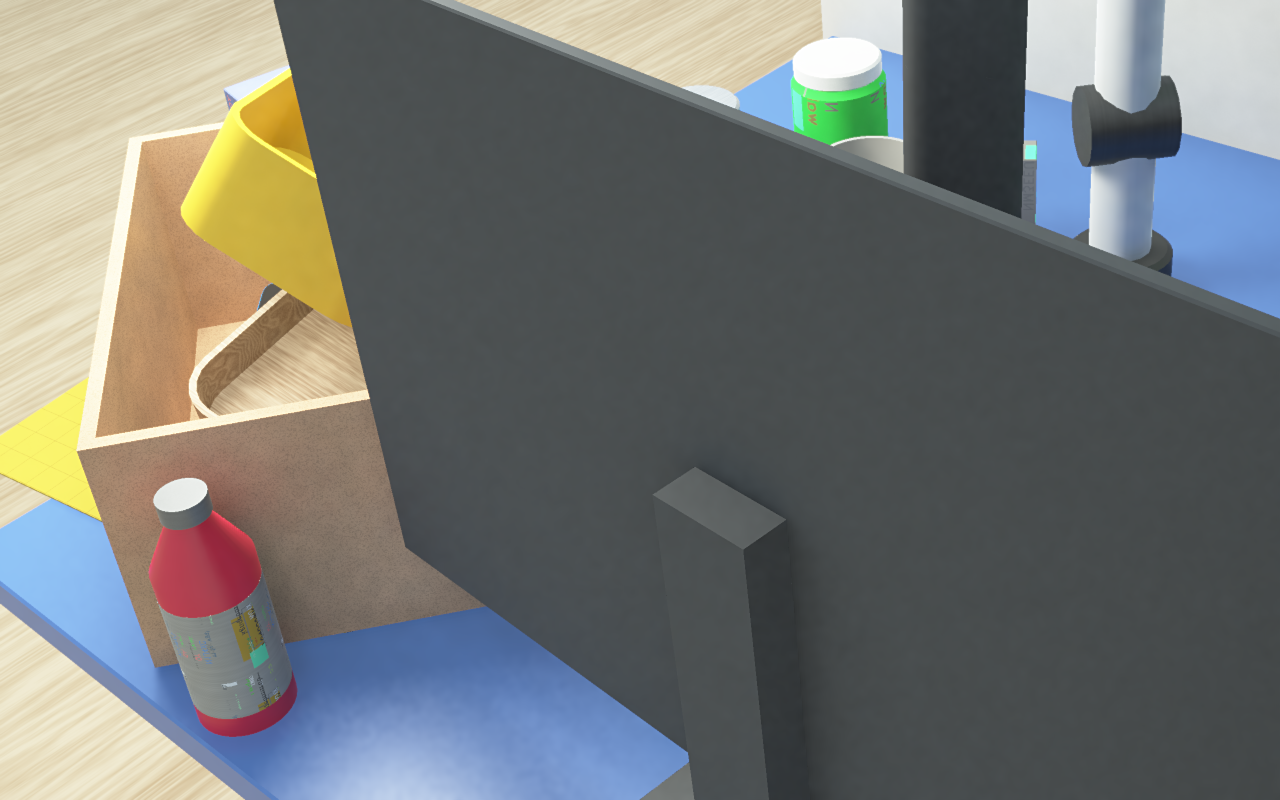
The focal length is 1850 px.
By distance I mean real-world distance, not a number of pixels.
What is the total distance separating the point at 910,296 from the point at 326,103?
380 millimetres

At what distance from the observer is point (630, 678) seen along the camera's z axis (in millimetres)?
947

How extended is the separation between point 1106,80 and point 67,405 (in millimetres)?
798

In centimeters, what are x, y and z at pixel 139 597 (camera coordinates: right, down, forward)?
(-30.2, 11.9, 111.6)

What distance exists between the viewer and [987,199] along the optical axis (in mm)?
797

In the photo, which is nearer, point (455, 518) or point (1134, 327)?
point (1134, 327)

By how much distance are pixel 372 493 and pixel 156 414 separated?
226 mm

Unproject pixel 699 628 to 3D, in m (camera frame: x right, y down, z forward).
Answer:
(0.026, 0.100, 0.808)

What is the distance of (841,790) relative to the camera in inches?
32.86

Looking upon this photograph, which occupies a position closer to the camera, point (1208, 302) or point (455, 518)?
point (1208, 302)

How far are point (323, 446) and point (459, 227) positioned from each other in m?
0.260

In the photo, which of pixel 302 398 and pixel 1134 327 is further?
pixel 302 398

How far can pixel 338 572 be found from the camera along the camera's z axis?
112.8cm

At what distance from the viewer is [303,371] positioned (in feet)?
4.060

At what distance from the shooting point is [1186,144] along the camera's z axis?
5.045 ft

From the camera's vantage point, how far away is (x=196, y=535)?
102.6 centimetres

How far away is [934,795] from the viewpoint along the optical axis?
2.548ft

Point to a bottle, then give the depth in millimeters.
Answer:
(219, 615), 1040 millimeters
